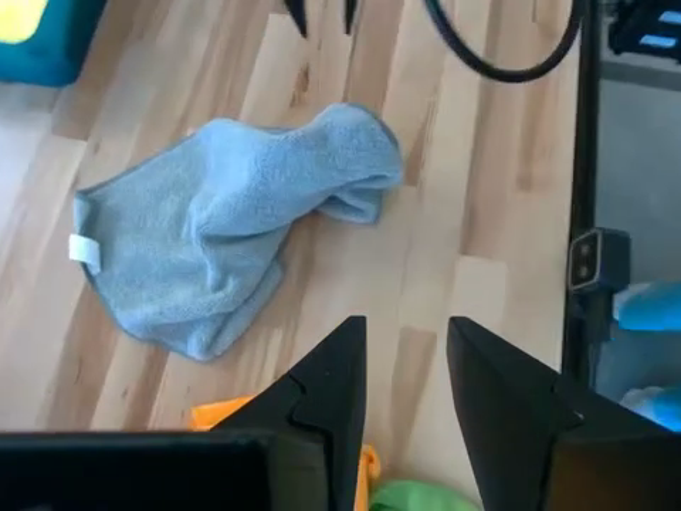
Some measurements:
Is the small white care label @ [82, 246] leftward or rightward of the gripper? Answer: Should be left.
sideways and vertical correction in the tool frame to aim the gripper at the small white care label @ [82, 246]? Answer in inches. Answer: Move the gripper 9.9 inches to the left and 2.5 inches down.
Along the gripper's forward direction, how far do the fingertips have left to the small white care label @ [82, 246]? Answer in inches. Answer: 10.3 inches from the fingertips.
